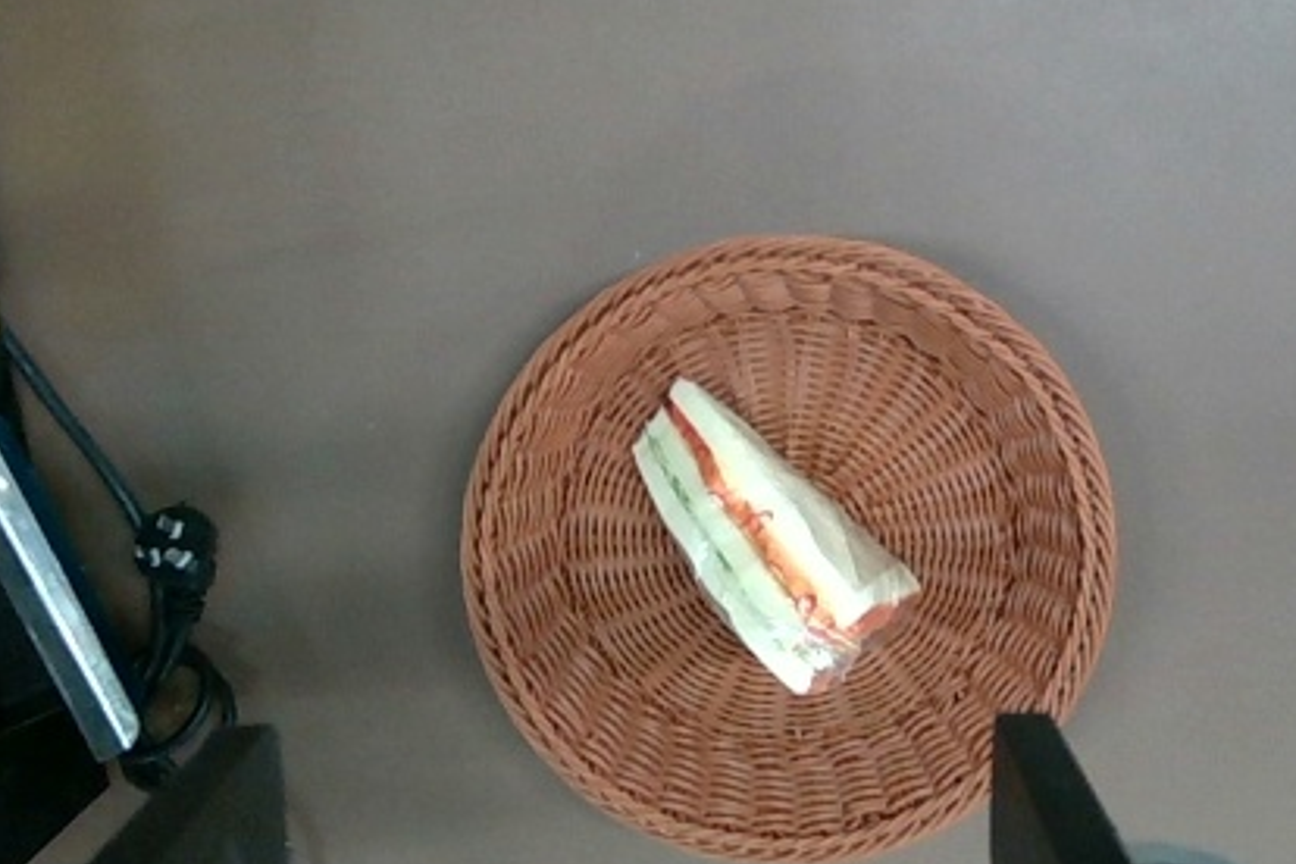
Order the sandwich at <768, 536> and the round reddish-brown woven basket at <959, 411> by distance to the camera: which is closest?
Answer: The sandwich is nearer.
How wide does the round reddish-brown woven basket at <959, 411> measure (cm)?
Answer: Looks like 29.4 centimetres.
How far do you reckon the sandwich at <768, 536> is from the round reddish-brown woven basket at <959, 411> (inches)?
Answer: Close to 5.1 inches.
